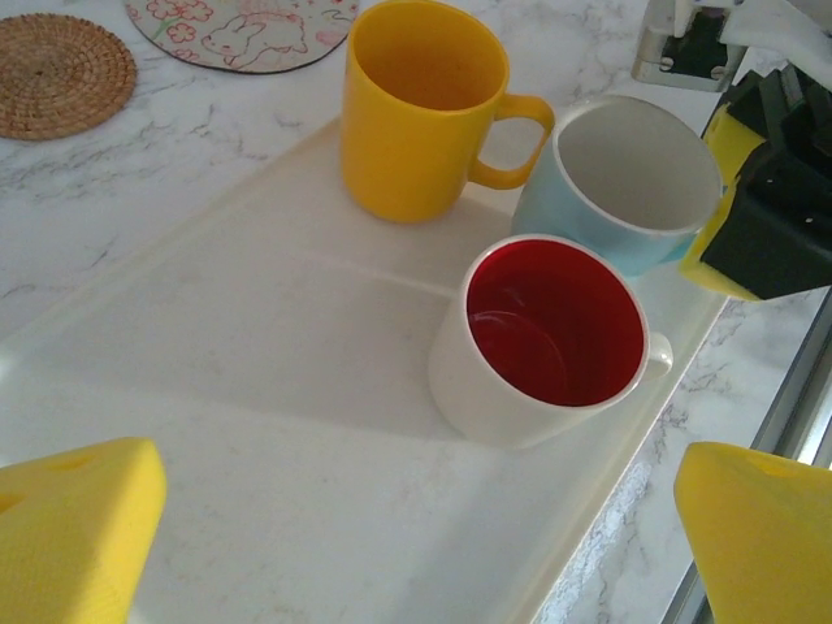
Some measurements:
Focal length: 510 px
Before grasping the round woven coaster located at [68, 72], does the gripper need to go left?
[A] No
[B] Yes
[B]
How far in front of the end effector tip, along its axis, is the round woven coaster located at [68, 72]?
[A] 13 centimetres
[B] 8 centimetres
[C] 19 centimetres
[D] 28 centimetres
[D]
move needed by the fingertips to reach the yellow cup located at [411, 68], gripper frame
[A] 1 centimetre to the left, 5 centimetres up and 26 centimetres forward
[B] 1 centimetre to the left, 5 centimetres down and 26 centimetres forward
[A]
What vertical correction in the tool frame aligns the tool tip with the round woven coaster located at [68, 72]?
[A] 5 centimetres up
[B] 5 centimetres down
[A]
distance from fingertips to the pale blue cup located at [625, 182]?
[A] 6 centimetres
[B] 43 centimetres
[C] 23 centimetres
[D] 12 centimetres
[C]
Which way, and how far, should the hand shift sideways to be centered on the red-lined cup located at [544, 343]?
[A] 7 centimetres to the right
[B] 7 centimetres to the left
[A]
Report fingertip-to-tray located at [261, 343] range.
[A] 19 centimetres
[B] 13 centimetres
[A]
